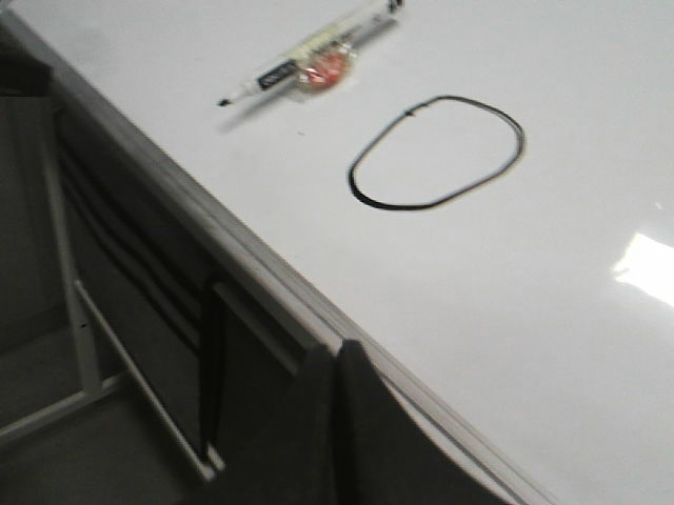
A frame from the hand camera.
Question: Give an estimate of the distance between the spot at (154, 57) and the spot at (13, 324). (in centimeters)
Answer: 103.6 cm

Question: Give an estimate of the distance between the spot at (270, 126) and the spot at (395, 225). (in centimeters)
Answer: 12.7 cm

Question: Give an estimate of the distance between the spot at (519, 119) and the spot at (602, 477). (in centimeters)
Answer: 17.9 cm

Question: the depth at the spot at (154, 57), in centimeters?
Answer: 44.5 cm

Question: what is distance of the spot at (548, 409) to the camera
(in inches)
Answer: 8.6 in

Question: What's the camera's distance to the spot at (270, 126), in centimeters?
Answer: 35.4 cm

